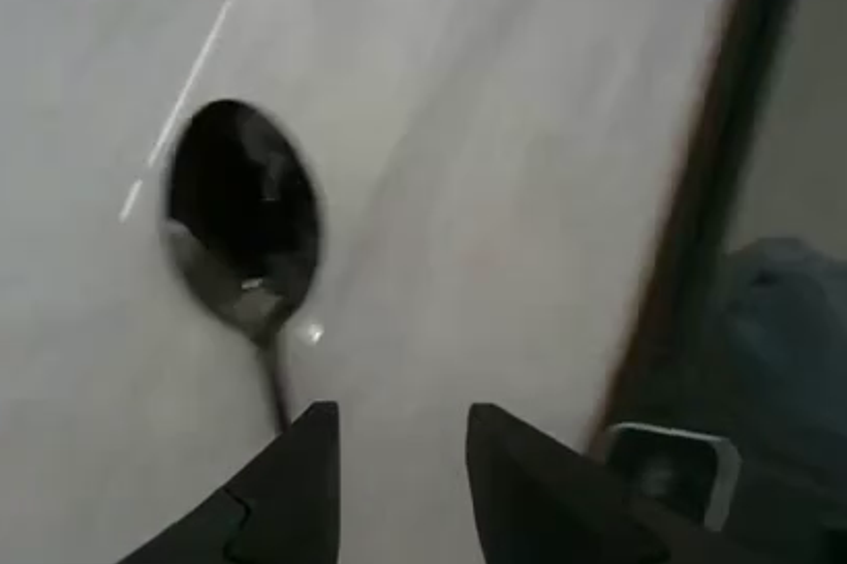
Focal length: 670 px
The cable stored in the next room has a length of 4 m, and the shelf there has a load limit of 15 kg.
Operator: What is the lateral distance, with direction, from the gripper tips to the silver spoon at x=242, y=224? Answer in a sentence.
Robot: It's 3.6 cm to the left.
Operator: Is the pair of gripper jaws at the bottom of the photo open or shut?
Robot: Open
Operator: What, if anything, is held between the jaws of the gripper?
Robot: Nothing
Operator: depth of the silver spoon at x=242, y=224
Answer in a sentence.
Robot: The silver spoon at x=242, y=224 sits about 16.4 cm away.
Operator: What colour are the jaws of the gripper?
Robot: Black
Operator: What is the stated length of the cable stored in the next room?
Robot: 4 m
